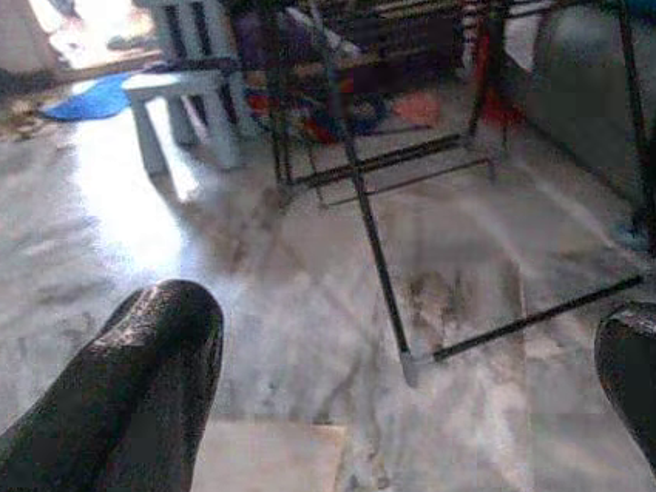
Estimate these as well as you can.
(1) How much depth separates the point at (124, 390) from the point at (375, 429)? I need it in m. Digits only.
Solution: 0.915
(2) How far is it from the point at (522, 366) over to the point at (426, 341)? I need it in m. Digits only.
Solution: 0.179
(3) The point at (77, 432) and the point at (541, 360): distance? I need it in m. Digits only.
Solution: 1.078
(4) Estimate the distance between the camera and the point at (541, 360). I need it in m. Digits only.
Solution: 1.051
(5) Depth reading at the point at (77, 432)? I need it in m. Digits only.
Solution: 0.064
